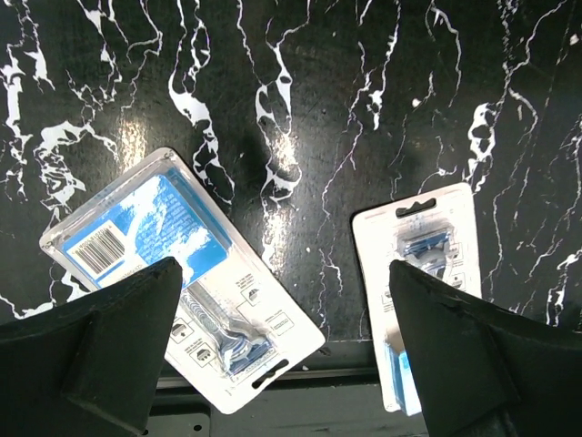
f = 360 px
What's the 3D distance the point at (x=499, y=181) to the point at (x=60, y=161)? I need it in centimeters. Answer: Roughly 32.3 centimeters in a straight line.
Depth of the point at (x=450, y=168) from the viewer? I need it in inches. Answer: 10.9 inches.
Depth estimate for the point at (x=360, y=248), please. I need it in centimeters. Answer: The depth is 27.4 centimeters.
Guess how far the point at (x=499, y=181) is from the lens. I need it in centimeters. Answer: Around 28.9 centimeters.
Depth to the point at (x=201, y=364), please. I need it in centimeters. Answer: I'd say 27.0 centimeters.
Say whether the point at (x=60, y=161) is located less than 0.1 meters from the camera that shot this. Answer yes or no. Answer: no
